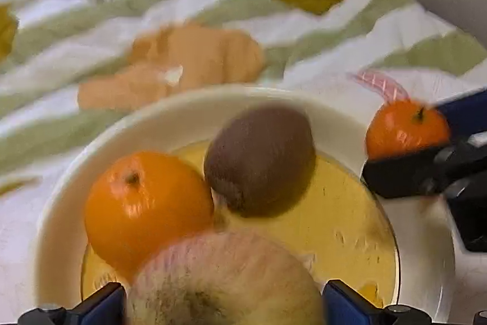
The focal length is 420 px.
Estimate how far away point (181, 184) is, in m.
0.18
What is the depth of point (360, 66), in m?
0.54
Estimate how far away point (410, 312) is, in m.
0.10
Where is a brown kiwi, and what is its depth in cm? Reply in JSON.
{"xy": [260, 161], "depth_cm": 20.3}
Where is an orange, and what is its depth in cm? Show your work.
Position in the image: (151, 201)
Edges: (89, 243), (197, 172)
Size in pixels = sqrt((197 - 89)**2 + (243 - 172)**2) = 129 px
Physical size ~ 6.0 cm
Distance from the camera = focal length * physical size / size in pixels = 420 * 6.0 / 129 = 19.5 cm
